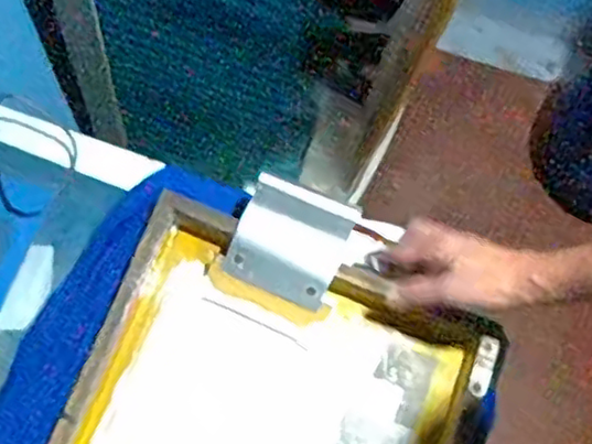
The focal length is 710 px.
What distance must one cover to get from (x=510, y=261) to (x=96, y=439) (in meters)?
0.400

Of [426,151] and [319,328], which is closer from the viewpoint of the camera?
[319,328]

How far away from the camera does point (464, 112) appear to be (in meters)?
1.496

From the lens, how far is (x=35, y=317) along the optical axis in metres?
0.691

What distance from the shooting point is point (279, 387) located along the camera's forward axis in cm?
68.2

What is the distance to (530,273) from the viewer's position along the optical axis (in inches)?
22.99

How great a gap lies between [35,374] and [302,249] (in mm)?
284

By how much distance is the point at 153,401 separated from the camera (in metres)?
0.668

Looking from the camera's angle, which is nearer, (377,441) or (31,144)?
(377,441)

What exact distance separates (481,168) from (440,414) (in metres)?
0.935

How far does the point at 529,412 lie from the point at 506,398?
24 mm

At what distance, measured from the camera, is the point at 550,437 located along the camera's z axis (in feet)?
2.104

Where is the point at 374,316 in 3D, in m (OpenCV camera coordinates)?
(0.077, 0.094, 0.709)

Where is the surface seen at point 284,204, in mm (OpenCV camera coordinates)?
(-10, -16, 666)

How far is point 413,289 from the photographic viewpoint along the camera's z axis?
640 mm

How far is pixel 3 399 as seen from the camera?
0.659 meters

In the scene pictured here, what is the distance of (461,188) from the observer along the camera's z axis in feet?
5.044

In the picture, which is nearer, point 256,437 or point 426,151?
point 256,437

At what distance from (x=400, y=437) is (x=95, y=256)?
13.69 inches

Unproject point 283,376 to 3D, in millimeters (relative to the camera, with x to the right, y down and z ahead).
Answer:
(-12, 149, 684)

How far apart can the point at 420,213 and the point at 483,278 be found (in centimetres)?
97.1

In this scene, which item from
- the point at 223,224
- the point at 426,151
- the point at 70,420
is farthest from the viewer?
the point at 426,151

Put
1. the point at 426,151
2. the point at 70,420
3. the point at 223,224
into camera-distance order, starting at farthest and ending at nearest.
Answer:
1. the point at 426,151
2. the point at 223,224
3. the point at 70,420
